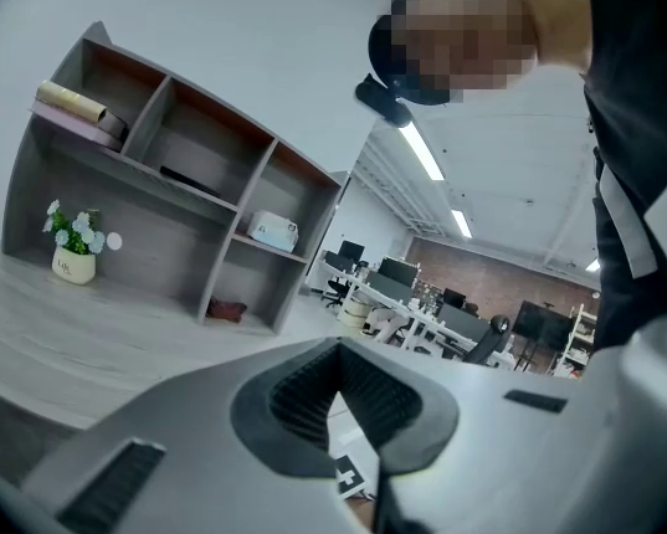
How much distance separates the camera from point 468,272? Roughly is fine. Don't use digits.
Four hundred forty-eight centimetres.
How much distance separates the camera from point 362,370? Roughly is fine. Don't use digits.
Nine centimetres.
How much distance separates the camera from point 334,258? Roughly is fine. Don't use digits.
Three hundred seventy-seven centimetres.
